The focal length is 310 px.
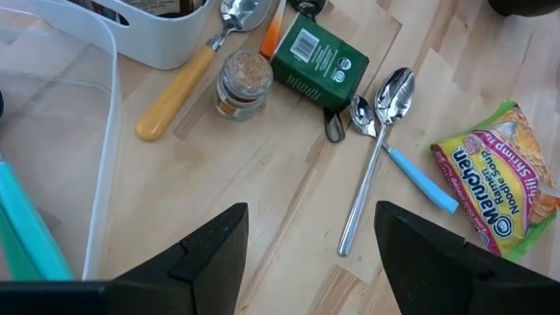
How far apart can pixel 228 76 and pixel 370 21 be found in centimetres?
21.3

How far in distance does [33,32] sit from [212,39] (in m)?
0.136

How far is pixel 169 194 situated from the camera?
246 millimetres

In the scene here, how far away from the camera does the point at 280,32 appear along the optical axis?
1.026ft

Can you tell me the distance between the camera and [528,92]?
41.8 cm

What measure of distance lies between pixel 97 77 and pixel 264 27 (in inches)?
6.17

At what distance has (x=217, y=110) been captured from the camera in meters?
0.274

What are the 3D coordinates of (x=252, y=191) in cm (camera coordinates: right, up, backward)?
(-2.4, -2.9, -26.7)

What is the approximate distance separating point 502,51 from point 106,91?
486 millimetres

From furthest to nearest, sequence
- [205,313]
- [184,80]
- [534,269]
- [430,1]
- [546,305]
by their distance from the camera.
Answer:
[430,1]
[534,269]
[184,80]
[205,313]
[546,305]

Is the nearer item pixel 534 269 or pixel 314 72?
pixel 314 72

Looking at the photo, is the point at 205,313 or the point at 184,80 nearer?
the point at 205,313

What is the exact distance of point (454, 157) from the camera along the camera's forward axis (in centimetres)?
31.4

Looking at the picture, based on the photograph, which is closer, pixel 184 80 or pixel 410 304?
pixel 410 304

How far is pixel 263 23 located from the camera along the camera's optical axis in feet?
1.016

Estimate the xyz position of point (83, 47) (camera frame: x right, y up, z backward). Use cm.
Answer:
(-15.8, 8.8, -25.1)

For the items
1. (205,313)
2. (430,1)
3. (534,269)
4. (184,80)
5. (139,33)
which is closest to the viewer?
(205,313)

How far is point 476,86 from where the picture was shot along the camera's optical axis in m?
0.388

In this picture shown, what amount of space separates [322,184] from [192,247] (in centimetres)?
22.5

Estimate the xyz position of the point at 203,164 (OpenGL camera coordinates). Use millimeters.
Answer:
(-63, -6, -260)

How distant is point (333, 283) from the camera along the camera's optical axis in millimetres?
270

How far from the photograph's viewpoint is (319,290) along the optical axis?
265 mm

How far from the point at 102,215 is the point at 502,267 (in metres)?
0.242
